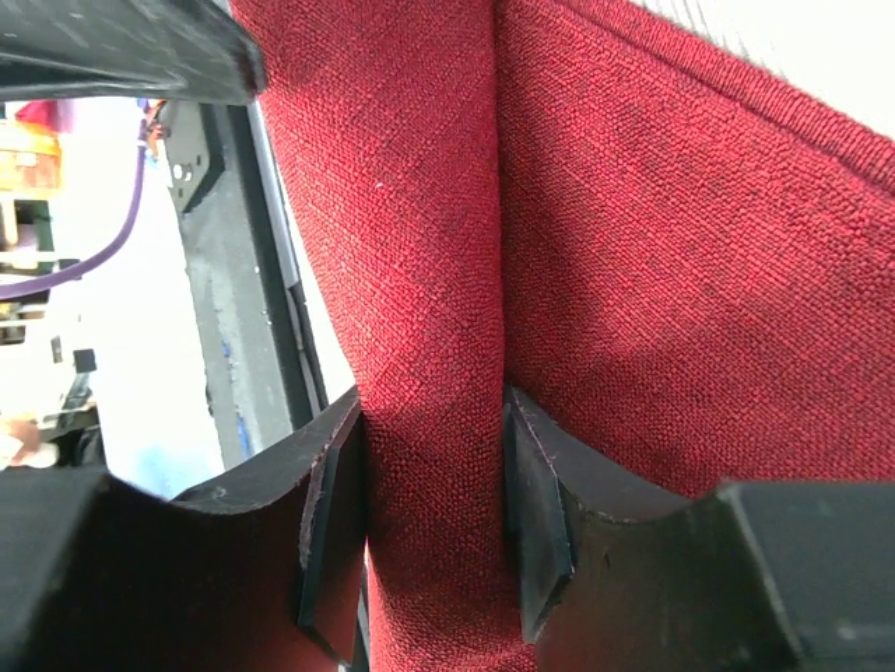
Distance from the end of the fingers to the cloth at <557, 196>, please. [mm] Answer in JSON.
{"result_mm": 61}

